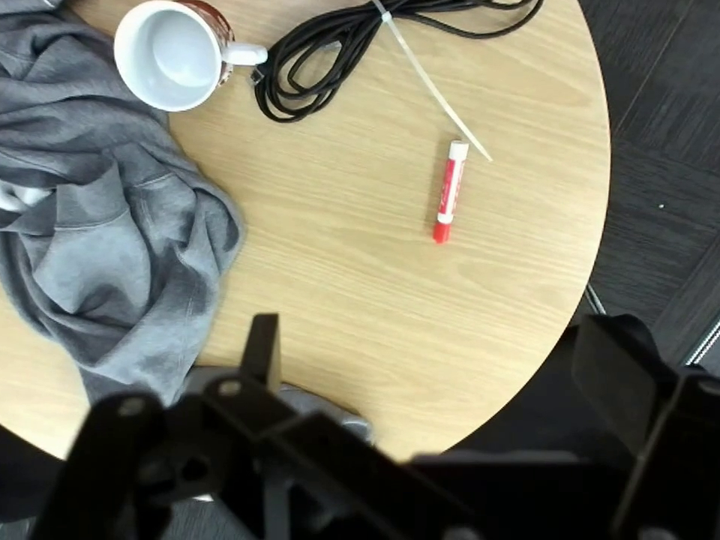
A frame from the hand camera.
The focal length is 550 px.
Question: does the camera sit more than 100 cm from the grey garment at (93, 262)
Answer yes or no.
Answer: No

Question: More than 99 cm between the camera and the point at (21, 147)? Answer yes or no.
Answer: No

Question: distance the point at (21, 147) and the point at (687, 347)
I need it in centimetres. No need to be exact. Leave out the unit.
Answer: 176

Question: Distance from camera: which is greater, the point at (422, 195) or the point at (687, 347)?
Answer: point at (687, 347)

Question: Estimate how far from the lens the point at (604, 406) is. I need it in centimetres. No need to be exact. Leave out the unit.
Answer: 15

Question: How far off is the point at (663, 427) from whoever took this picture in centimetres? No need to be exact. Leave out the unit.
Answer: 10

